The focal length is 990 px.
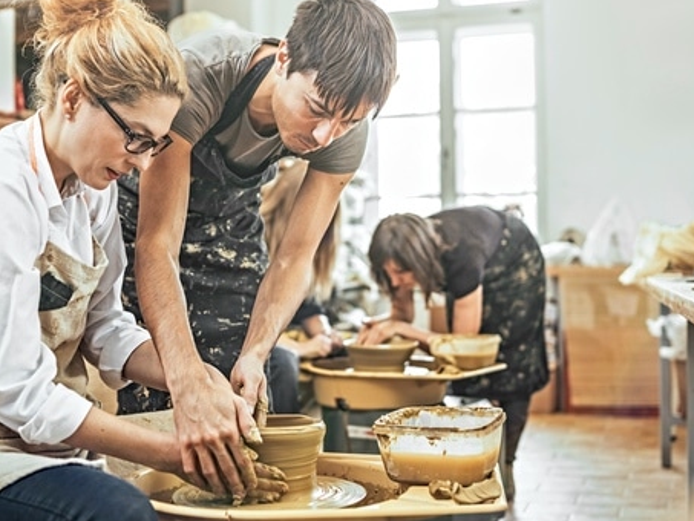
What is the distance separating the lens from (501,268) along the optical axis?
3398 millimetres

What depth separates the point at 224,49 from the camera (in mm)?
1827

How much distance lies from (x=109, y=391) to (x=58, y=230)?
0.67 m

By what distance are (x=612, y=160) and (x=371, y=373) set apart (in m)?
3.30

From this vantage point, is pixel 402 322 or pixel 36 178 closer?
pixel 36 178

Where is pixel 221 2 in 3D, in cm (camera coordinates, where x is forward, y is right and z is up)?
(584, -75, 153)

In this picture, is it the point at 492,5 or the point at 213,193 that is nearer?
the point at 213,193

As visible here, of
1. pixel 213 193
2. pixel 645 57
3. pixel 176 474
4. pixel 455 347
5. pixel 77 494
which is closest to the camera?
pixel 77 494

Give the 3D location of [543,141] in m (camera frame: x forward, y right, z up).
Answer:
(5.78, 1.14, 0.69)

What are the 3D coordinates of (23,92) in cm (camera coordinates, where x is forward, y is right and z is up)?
(437, -144, 75)

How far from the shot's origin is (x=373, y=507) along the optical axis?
1.26 m

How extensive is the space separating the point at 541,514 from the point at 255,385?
1.86m

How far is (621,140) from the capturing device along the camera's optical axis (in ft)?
18.2

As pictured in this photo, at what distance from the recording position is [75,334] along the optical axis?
1500 mm

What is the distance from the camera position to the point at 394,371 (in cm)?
277

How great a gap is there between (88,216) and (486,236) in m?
1.99

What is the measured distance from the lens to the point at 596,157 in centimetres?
558

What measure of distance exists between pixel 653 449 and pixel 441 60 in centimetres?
276

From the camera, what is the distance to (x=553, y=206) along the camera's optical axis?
5666 mm

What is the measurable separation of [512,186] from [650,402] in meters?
1.53

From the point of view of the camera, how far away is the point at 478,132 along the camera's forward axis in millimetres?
5929

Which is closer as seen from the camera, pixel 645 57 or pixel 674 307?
pixel 674 307

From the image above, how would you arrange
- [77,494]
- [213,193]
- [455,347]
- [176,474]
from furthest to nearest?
[455,347] → [213,193] → [176,474] → [77,494]
